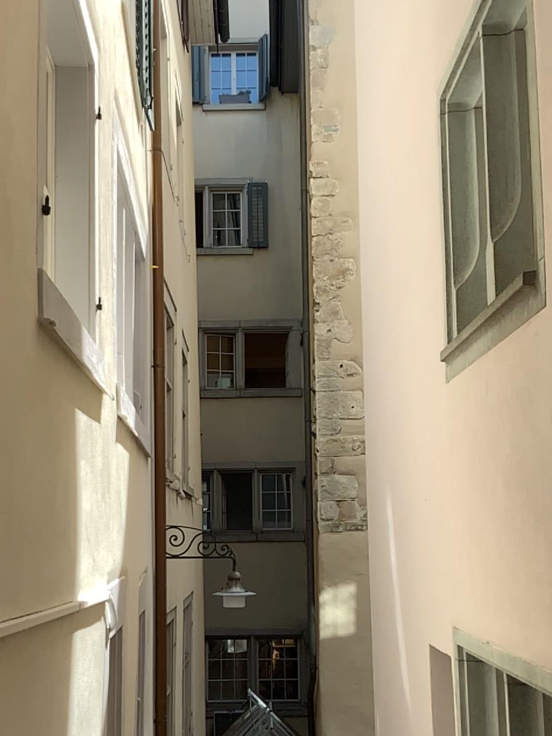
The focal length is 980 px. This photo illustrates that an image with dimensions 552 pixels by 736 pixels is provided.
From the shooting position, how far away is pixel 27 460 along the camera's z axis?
2881mm

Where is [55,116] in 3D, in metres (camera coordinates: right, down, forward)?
(-0.99, -1.13, 4.43)

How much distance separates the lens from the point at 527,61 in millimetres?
3294

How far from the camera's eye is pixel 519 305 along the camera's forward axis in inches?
137

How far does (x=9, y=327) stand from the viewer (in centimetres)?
265

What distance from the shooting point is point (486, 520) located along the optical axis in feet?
12.9

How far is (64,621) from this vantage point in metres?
3.33

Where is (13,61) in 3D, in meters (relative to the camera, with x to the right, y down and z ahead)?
(-0.72, -0.84, 2.71)

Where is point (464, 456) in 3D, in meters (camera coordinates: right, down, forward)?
(0.84, 0.40, 4.37)

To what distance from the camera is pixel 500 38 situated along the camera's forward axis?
3909 millimetres

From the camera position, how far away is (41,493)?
306cm

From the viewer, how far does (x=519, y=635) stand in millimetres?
3449
